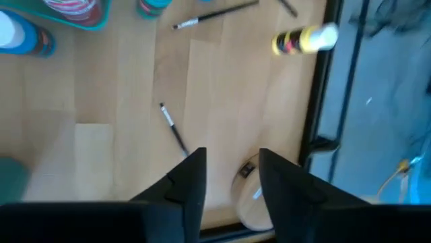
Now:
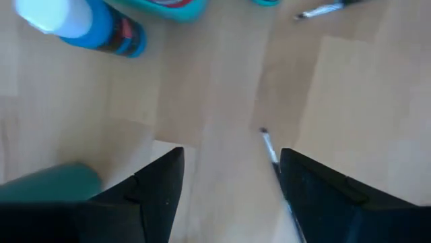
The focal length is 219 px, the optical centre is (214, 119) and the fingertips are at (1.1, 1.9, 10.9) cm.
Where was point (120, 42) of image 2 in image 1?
[41, 48]
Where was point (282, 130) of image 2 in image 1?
[174, 103]
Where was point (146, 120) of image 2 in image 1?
[66, 108]
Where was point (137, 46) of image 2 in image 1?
[51, 49]
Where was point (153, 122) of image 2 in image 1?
[73, 109]
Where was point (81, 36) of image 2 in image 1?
[17, 47]
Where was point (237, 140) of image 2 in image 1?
[143, 114]
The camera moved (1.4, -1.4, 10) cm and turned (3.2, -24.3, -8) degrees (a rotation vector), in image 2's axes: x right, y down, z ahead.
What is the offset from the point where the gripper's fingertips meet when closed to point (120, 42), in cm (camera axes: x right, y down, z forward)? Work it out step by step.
Same point in image 1: (41, 48)
Lens distortion: small
With the camera's turn undone = (41, 48) rotated by (-3.2, 24.3, 8) degrees = (168, 60)
Disparity in x = 168 - 120 = 48 px
Pixels from centre = 168 - 214 = -46 px
Depth = (focal length * move right - pixels from centre * move ahead) / disparity = (219 * 1.4 - (-46) * 10) / 48 = (306.6 - (-460)) / 48 = 766.6 / 48 = 16.0 cm
Right of the camera = (x - centre x) * depth / focal length = (120 - 214) * 16.0 / 219 = -6.9 cm
Down from the camera = (y - centre y) * depth / focal length = (42 - 119) * 16.0 / 219 = -5.6 cm
Offset = (right, down, depth) - fingertips = (-6.9, -5.6, 16.0) - (1.1, 1.9, 10.9) = (-8.0, -7.5, 5.1) cm
Between the fingers? no
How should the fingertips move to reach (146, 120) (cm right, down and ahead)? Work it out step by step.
Same point in image 1: (66, 108)
Lens distortion: small
With the camera's turn undone = (66, 108) rotated by (-3.2, 24.3, 8) degrees = (178, 110)
Disparity in x = 178 - 146 = 32 px
Pixels from centre = 178 - 214 = -36 px
Depth = (focal length * move right - pixels from centre * move ahead) / disparity = (219 * 1.4 - (-36) * 10) / 32 = (306.6 - (-360)) / 32 = 666.6 / 32 = 20.8 cm
Right of the camera = (x - centre x) * depth / focal length = (146 - 214) * 20.8 / 219 = -6.5 cm
Down from the camera = (y - centre y) * depth / focal length = (120 - 119) * 20.8 / 219 = 0.1 cm
Offset = (right, down, depth) - fingertips = (-6.5, 0.1, 20.8) - (1.1, 1.9, 10.9) = (-7.6, -1.8, 9.9) cm
Between the fingers? no
